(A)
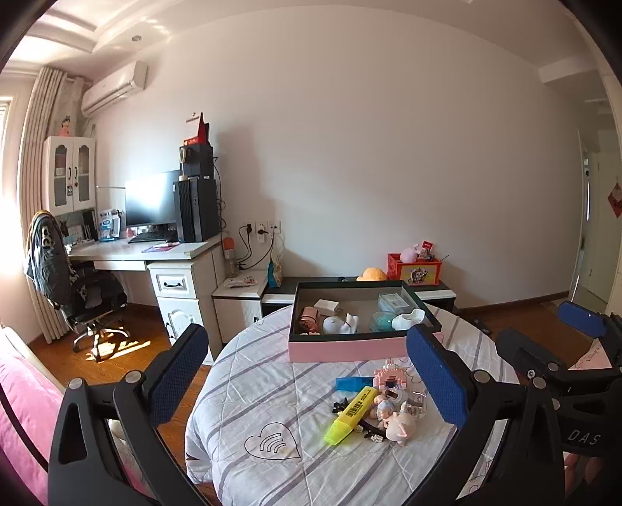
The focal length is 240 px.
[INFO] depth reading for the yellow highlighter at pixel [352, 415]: 0.252 m
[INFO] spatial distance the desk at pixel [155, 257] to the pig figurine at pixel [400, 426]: 1.289 m
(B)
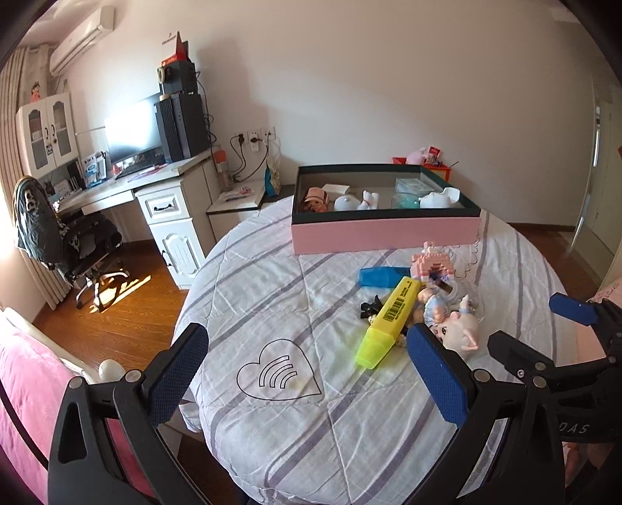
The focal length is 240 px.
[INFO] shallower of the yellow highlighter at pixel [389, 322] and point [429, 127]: the yellow highlighter at pixel [389, 322]
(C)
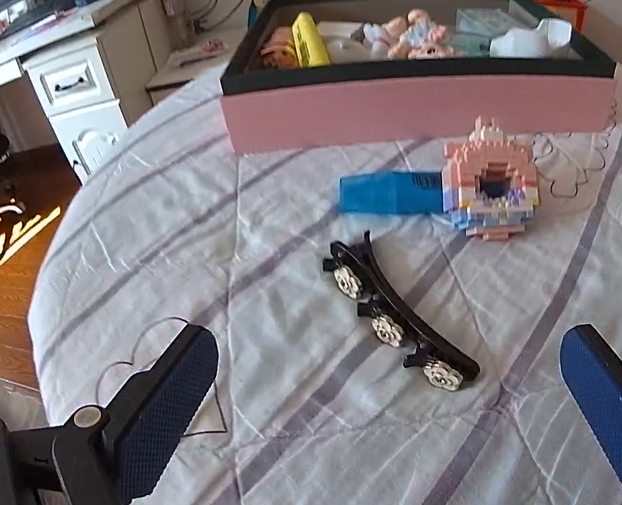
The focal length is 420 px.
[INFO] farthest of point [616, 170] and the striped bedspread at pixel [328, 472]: point [616, 170]
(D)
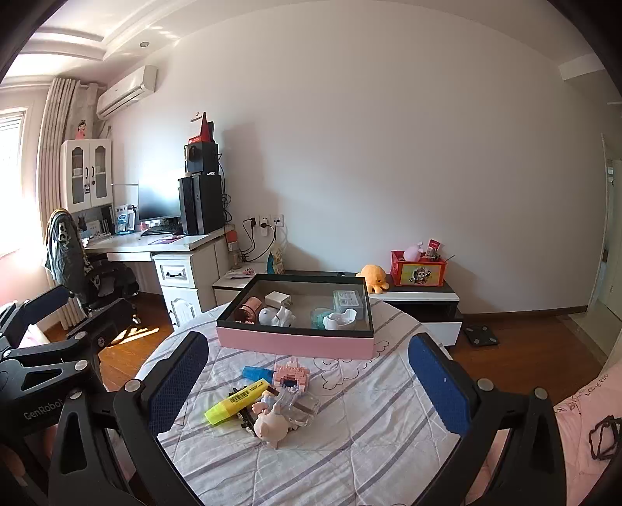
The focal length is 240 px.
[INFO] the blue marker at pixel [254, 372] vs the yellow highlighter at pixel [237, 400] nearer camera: the yellow highlighter
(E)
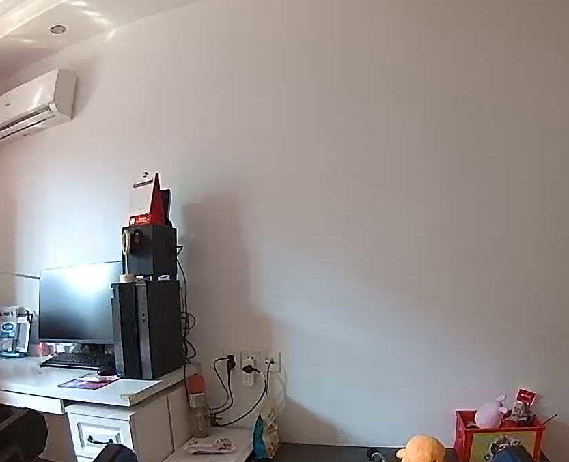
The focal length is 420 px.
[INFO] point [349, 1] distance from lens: 1.841 m
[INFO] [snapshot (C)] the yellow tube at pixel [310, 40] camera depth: 0.284 m
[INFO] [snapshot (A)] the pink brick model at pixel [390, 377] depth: 0.304 m
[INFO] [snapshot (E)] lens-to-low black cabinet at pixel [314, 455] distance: 1.460 m
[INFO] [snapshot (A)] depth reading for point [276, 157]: 1.471 m
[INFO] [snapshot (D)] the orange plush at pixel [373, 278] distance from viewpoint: 1.307 m
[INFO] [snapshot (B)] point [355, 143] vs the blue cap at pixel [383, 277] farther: point [355, 143]
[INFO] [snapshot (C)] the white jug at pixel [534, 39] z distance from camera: 0.218 m
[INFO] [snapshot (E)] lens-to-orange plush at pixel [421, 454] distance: 1.219 m
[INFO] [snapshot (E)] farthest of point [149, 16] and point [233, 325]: point [149, 16]
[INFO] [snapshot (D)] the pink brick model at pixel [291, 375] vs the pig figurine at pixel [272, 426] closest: the pig figurine
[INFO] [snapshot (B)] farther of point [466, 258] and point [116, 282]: point [116, 282]
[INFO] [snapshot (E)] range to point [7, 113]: 2.077 m
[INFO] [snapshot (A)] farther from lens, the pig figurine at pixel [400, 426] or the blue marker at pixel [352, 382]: the blue marker
